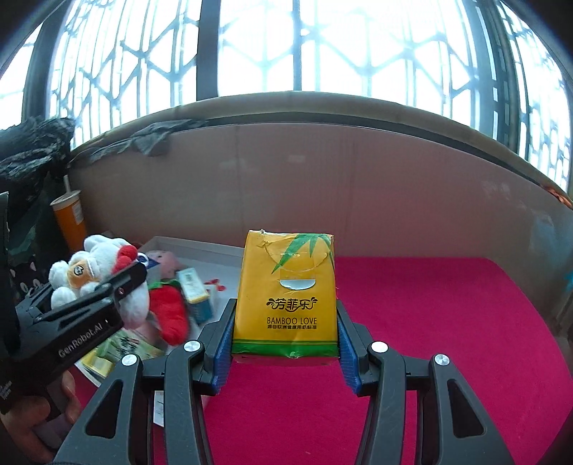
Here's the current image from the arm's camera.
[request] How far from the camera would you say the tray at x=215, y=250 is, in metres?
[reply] The distance from the camera to the tray at x=215, y=250 is 0.391 m.
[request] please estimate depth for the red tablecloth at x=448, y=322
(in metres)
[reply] From where the picture was taken, the red tablecloth at x=448, y=322 is about 0.256 m away.
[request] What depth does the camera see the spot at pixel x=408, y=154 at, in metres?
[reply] The spot at pixel x=408, y=154 appears at a camera distance of 0.321 m.
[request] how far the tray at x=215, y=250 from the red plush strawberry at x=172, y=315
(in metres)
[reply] The estimated distance from the red plush strawberry at x=172, y=315 to the tray at x=215, y=250 is 0.193 m.
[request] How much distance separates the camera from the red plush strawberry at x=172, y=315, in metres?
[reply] Relative to the camera, the red plush strawberry at x=172, y=315 sits at a depth of 0.210 m.
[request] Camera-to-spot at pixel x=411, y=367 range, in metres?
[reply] From the lens, the spot at pixel x=411, y=367 is about 0.065 m away.
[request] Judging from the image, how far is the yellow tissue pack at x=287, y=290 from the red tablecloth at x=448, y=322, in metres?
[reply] The yellow tissue pack at x=287, y=290 and the red tablecloth at x=448, y=322 are 0.311 m apart.
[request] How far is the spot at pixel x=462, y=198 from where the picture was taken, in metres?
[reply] The camera sees the spot at pixel x=462, y=198 at a depth of 0.343 m.
